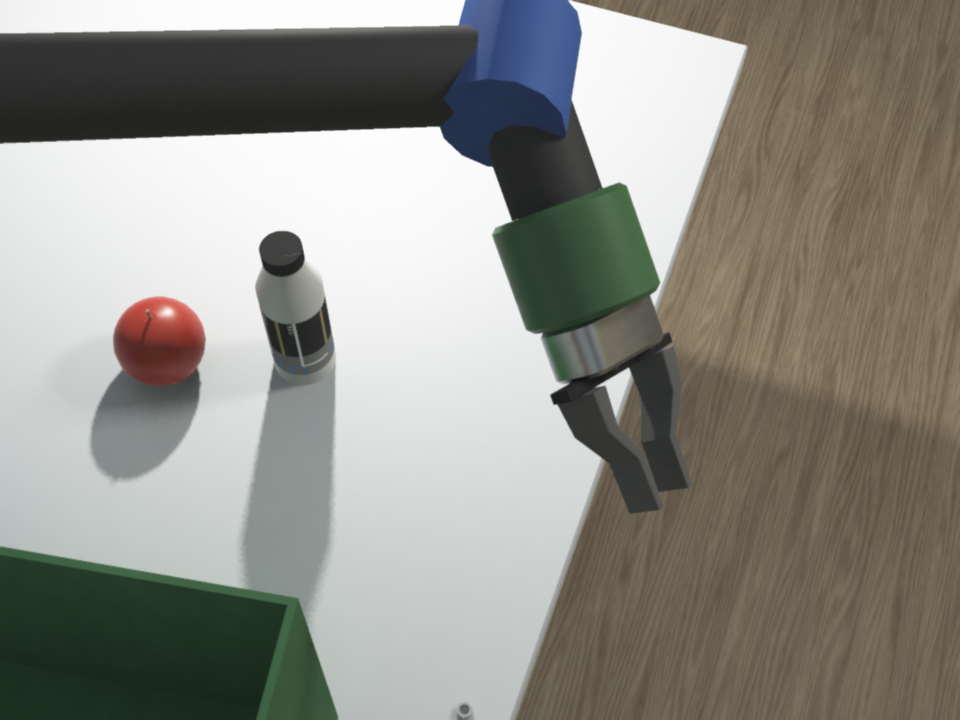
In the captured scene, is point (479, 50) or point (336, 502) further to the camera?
point (336, 502)

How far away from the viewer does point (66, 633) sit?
754 millimetres

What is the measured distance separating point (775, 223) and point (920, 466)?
0.432 m

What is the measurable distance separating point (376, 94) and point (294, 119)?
1.62 inches

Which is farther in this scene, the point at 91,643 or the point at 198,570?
the point at 198,570

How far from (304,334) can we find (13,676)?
30.4 cm

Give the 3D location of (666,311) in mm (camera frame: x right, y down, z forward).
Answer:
(268, -70, 1791)

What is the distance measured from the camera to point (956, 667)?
1520 millimetres

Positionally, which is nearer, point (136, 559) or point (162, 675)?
point (162, 675)

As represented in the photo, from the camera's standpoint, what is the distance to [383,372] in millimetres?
964

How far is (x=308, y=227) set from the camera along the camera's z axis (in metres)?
1.038

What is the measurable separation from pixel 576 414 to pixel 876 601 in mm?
1074

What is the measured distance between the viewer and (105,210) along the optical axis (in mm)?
1046

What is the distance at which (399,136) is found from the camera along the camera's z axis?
109.0cm

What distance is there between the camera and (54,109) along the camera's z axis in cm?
56.4

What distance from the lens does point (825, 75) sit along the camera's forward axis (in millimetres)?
2034

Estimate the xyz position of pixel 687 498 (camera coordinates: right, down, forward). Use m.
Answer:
(0.273, 0.182, 1.637)
